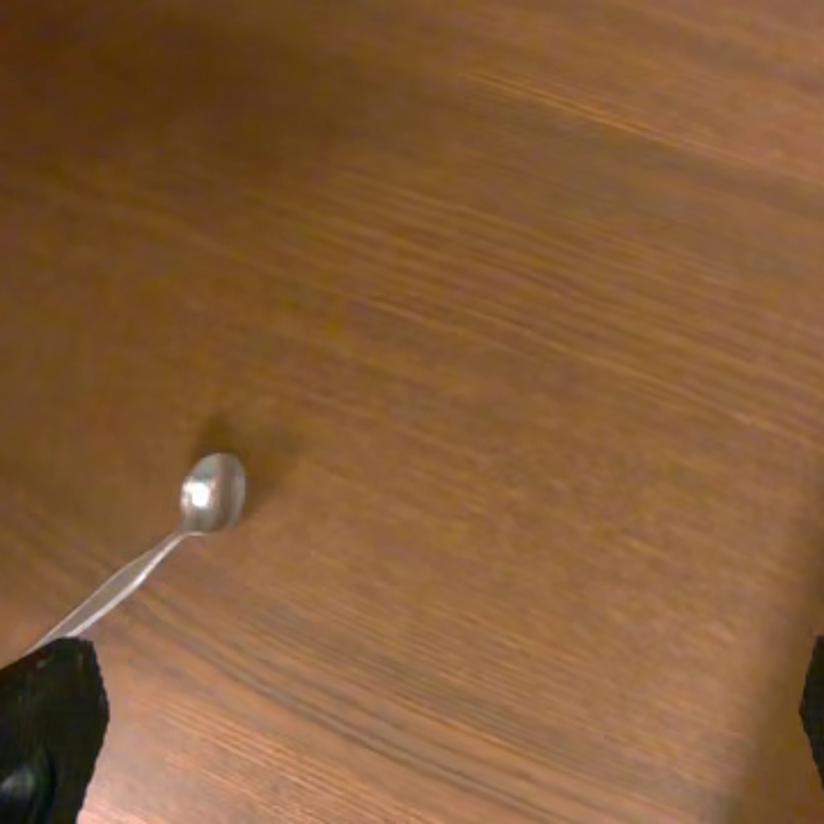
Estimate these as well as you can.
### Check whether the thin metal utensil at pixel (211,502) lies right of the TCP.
no

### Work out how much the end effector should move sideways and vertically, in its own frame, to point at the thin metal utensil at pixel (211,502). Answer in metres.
0.095 left, then 0.083 down

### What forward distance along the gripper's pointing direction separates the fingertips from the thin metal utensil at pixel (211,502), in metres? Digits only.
0.169

